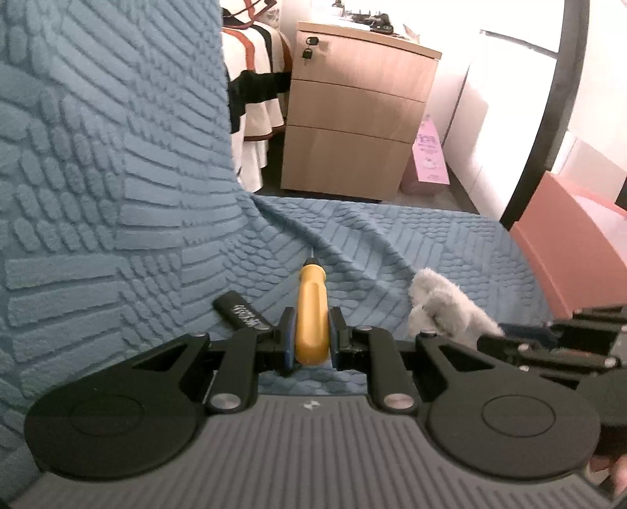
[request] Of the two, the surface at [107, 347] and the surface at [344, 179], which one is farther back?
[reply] The surface at [344, 179].
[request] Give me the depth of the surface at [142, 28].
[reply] 10.7 cm.
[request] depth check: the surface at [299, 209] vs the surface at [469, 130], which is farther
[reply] The surface at [469, 130].
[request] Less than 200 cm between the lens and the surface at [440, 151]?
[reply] Yes.
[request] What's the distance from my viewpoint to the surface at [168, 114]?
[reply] 15.8 cm.
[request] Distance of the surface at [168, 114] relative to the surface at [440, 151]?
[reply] 119.2 cm.
